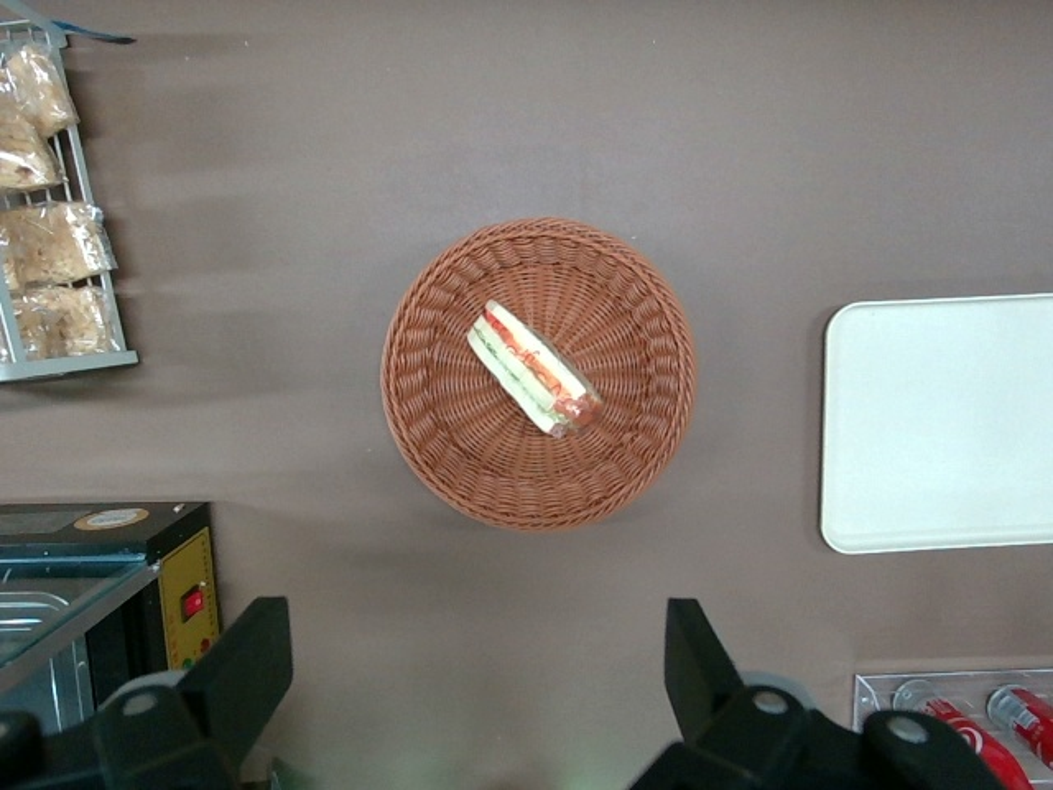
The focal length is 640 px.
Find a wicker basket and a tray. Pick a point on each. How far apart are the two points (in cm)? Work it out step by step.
Wicker basket: pixel (431, 432), depth ≈ 59.3 cm
Tray: pixel (938, 425), depth ≈ 63.3 cm
Difference across the image ≈ 49.9 cm
Depth difference = 63.3 - 59.3 = 4.0 cm
Straight-line distance = sqrt(difference across the image^2 + depth difference^2) = sqrt(49.9^2 + 4.0^2) = 50.1 cm
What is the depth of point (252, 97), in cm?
57.5
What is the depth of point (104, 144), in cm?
57.5
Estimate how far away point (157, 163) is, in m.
0.58
